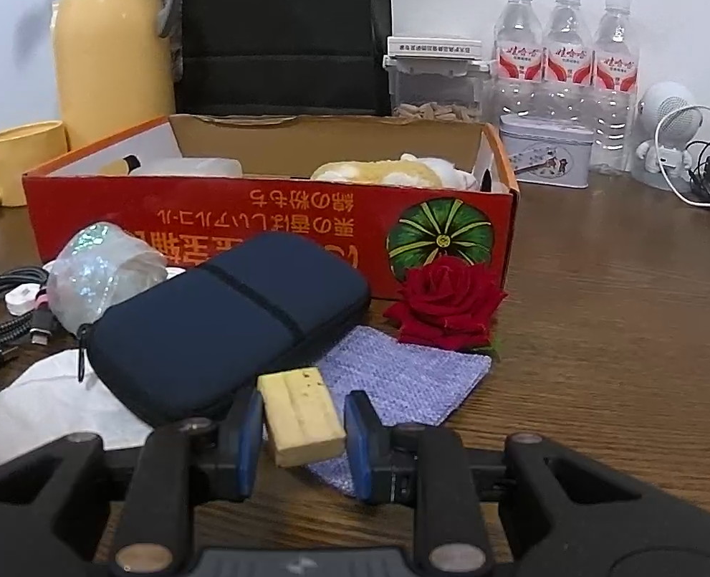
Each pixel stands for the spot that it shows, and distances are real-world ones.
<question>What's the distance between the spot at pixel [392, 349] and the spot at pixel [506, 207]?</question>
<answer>I get 97 millimeters.</answer>
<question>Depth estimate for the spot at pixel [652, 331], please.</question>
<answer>It's about 282 millimeters away.</answer>
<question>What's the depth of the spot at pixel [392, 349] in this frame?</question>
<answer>247 millimeters.</answer>
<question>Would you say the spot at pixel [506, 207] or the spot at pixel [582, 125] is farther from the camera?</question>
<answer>Probably the spot at pixel [582, 125].</answer>
